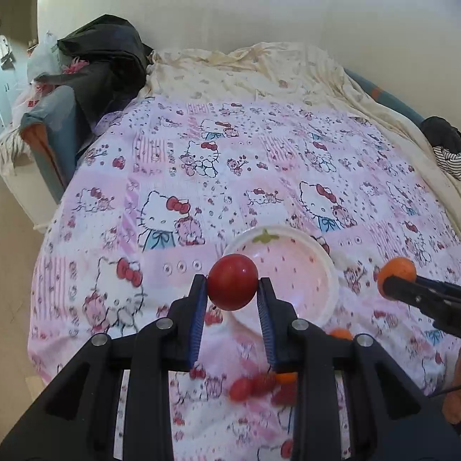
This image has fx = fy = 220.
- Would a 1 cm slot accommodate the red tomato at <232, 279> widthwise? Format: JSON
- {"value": false}
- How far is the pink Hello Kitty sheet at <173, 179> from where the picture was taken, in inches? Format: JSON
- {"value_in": 16.8}
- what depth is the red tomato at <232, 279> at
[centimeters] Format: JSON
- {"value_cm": 10.8}
